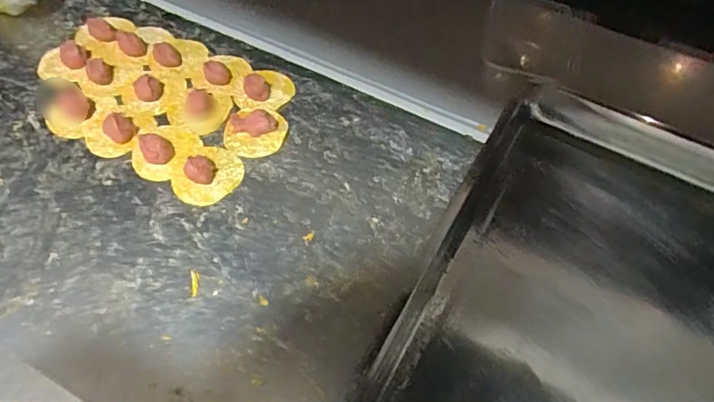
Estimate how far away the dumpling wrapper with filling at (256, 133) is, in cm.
61.8
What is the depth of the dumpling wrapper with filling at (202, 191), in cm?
57.6
